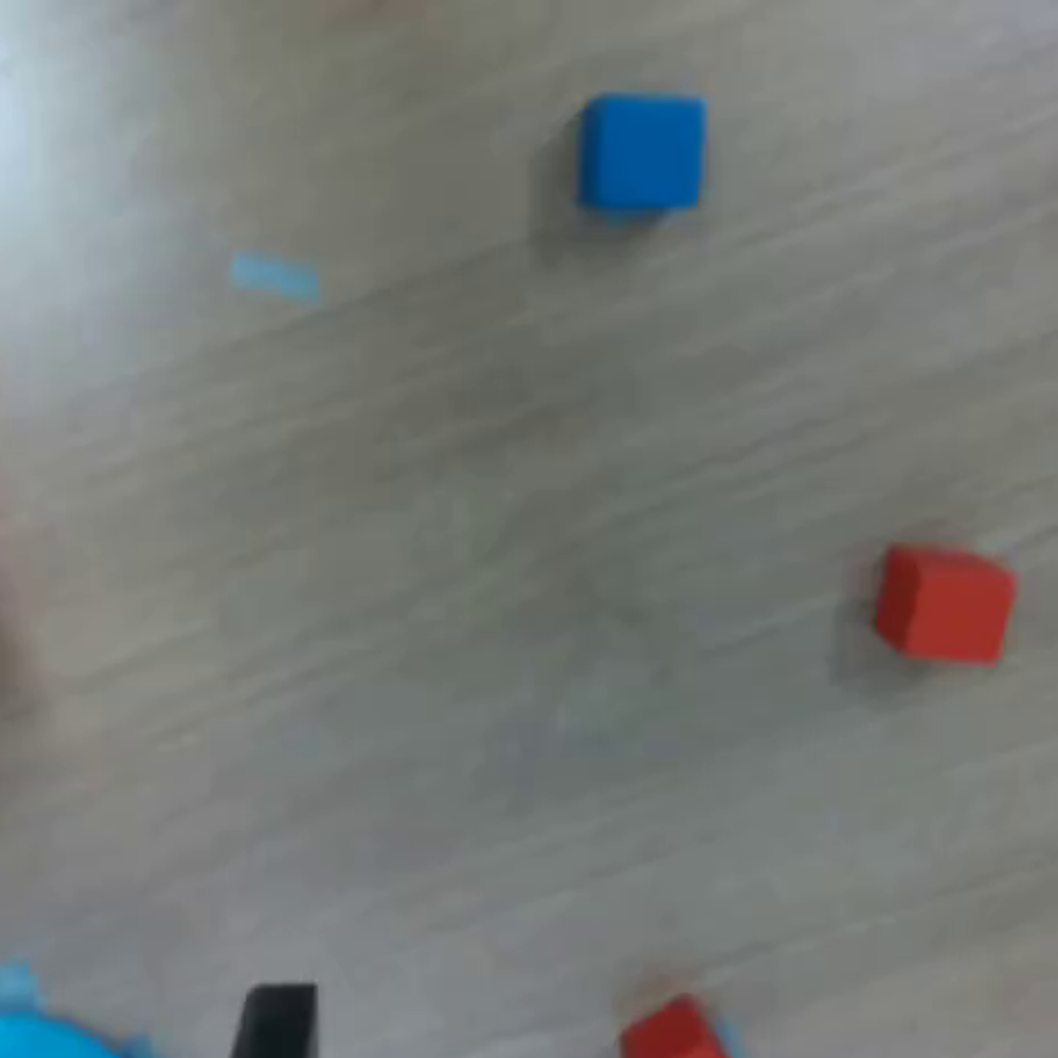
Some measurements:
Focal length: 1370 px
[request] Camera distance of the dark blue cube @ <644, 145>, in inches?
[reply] 13.3in
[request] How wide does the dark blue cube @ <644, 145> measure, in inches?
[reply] 1.2in
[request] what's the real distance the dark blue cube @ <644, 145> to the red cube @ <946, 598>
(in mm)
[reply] 144mm
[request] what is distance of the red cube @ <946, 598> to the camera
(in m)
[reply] 0.369m
